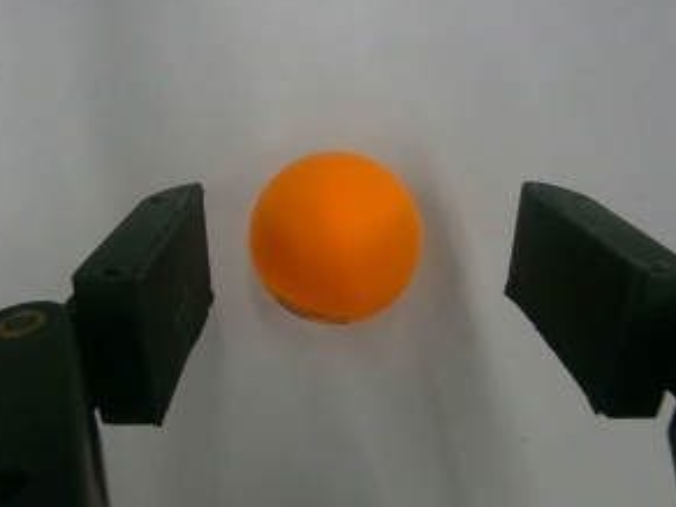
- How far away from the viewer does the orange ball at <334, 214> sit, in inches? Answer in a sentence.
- The orange ball at <334, 214> appears at a camera distance of 4in.
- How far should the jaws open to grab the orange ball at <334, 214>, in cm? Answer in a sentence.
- For the orange ball at <334, 214>, the width is 4cm.
